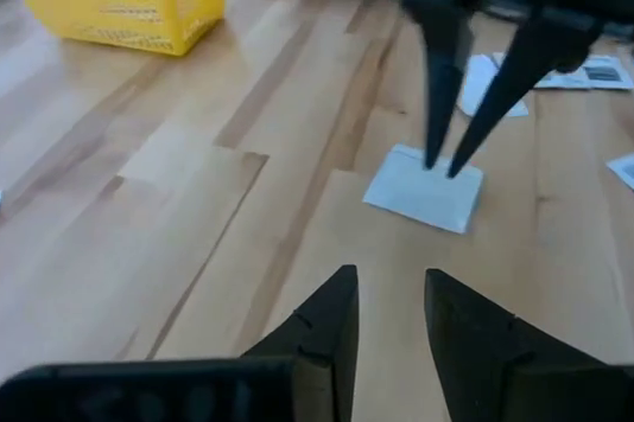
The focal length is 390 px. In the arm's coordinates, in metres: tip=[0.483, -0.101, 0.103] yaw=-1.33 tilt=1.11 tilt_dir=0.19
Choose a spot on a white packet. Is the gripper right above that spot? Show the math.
White packet: pixel (423, 193)
Where the gripper would land: (365, 388)
Gap right in the picture ≈ 0.036 m
Gap up in the picture ≈ 0.117 m
Picture right, in the arm's axes = (cos(yaw), sin(yaw)) = (cos(-1.33), sin(-1.33)) = (0.238, -0.971)
Picture up, in the arm's axes = (-sin(yaw), cos(yaw)) = (0.971, 0.238)
Move = gap right × picture right + gap up × picture up = 0.036 × (0.238, -0.971) + 0.117 × (0.971, 0.238) = (0.122, -0.007) m
Target = tip + move = (0.483, -0.101) + (0.122, -0.007) = (0.605, -0.108) m
Length of the move = √(0.122² + (-0.007)²) = 0.122 m
Lined up (within 0.02 m)? 0.122 ≥ 0.02, so no
